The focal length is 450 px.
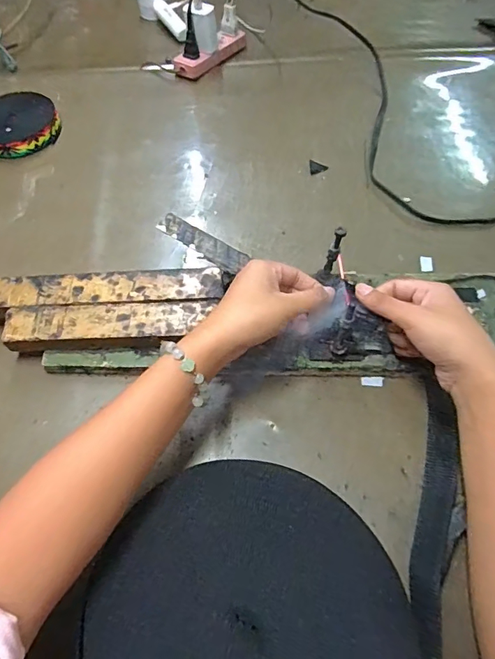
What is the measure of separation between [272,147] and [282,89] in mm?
135

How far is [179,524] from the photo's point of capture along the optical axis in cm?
35.4

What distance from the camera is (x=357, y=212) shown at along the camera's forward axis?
545mm

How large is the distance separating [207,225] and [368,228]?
7.51 inches

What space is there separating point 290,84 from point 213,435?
0.542m

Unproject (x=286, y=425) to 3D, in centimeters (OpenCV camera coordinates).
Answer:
(3.5, 8.8, 42.0)

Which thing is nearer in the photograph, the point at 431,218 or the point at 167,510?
the point at 167,510

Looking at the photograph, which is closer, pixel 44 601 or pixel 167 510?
pixel 44 601

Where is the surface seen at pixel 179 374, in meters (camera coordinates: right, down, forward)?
(-0.051, 0.033, 0.328)

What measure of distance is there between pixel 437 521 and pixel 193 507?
0.619 feet

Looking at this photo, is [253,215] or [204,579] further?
[253,215]

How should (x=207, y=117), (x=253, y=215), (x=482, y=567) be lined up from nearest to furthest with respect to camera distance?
(x=482, y=567) < (x=253, y=215) < (x=207, y=117)

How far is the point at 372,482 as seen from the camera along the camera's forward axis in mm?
400

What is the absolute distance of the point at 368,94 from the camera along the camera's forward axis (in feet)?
2.125

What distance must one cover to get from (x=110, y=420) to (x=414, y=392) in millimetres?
284

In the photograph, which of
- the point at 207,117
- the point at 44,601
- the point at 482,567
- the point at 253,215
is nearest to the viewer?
the point at 44,601

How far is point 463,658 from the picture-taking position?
336mm

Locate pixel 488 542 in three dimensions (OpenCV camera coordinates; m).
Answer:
(0.163, 0.145, 0.326)

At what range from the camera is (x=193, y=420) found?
41.4 cm

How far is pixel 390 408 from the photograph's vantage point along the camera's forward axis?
432mm

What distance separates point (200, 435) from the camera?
0.410 m

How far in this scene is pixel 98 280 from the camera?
0.438 m

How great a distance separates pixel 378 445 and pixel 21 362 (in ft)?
1.170
